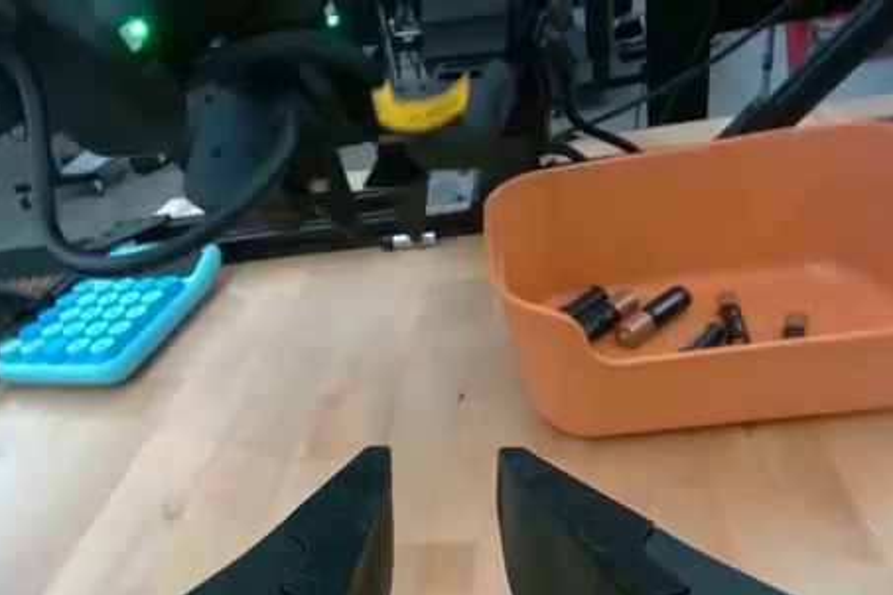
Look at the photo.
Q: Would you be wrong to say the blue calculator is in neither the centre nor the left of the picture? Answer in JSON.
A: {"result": "yes"}
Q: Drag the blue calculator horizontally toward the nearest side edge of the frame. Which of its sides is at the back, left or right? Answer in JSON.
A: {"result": "right"}
